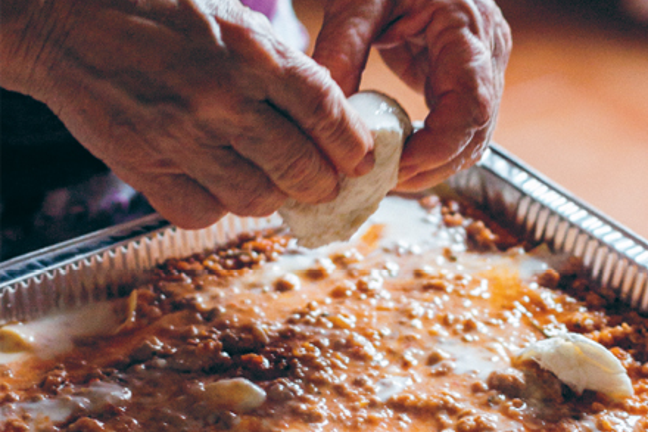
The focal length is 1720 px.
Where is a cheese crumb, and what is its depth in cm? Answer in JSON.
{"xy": [580, 364], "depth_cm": 69.4}
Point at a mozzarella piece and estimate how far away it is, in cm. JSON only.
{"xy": [355, 186], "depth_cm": 69.0}
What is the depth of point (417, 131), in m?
0.716
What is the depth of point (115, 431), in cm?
66.2
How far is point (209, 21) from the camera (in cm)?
61.4
